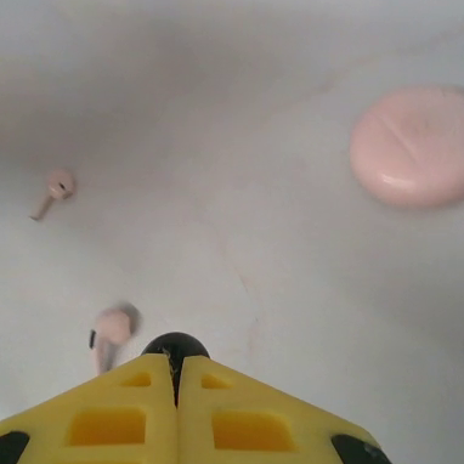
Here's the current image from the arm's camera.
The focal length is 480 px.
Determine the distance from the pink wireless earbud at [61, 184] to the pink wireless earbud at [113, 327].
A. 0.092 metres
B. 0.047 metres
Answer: A
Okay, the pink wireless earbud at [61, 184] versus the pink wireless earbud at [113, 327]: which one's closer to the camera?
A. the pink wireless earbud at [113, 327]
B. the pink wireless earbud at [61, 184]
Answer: A
